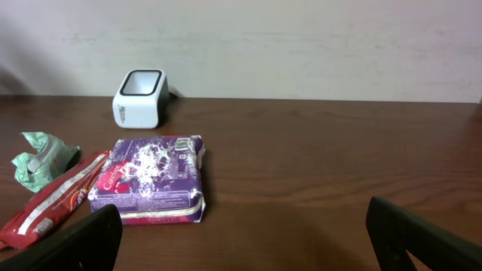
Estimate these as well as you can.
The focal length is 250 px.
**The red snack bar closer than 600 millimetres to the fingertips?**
Yes

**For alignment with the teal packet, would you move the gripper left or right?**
Left

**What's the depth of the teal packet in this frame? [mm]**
Approx. 320 millimetres

